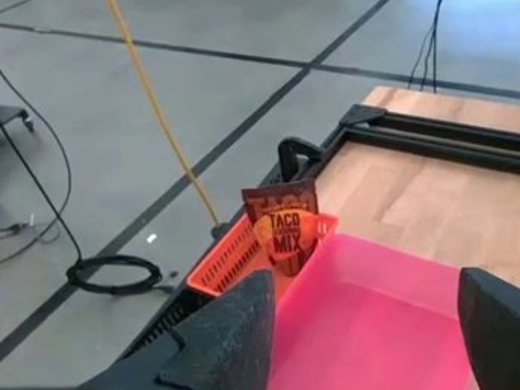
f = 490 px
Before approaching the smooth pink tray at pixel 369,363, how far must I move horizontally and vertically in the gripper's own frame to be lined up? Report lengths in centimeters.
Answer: Go 3.9 cm right and 26.1 cm down.
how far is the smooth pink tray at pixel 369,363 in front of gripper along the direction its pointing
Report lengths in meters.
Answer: Approximately 0.303 m.
